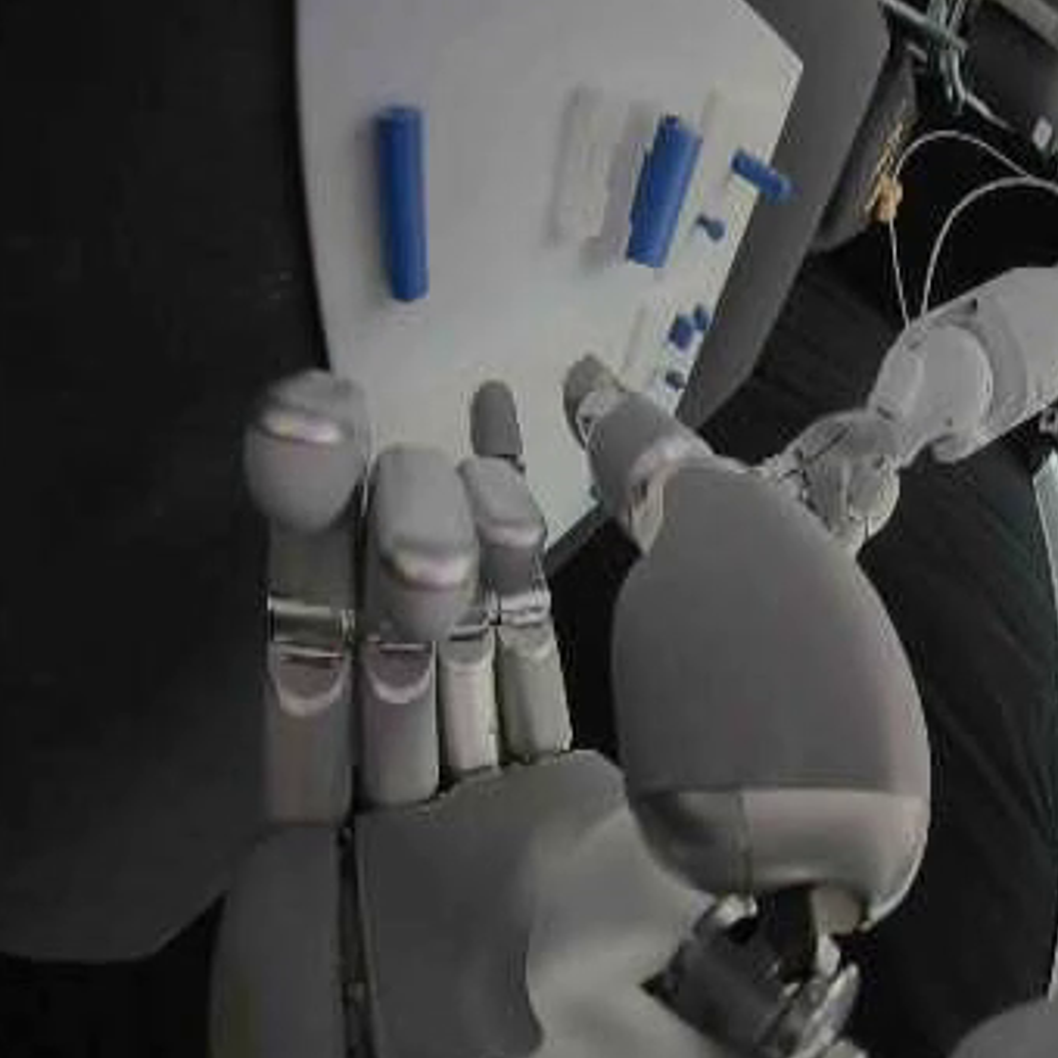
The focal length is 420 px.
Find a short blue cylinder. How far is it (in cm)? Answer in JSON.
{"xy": [399, 129], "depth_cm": 8.9}
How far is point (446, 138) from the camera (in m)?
0.116
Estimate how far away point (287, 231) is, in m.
0.100
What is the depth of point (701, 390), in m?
0.549
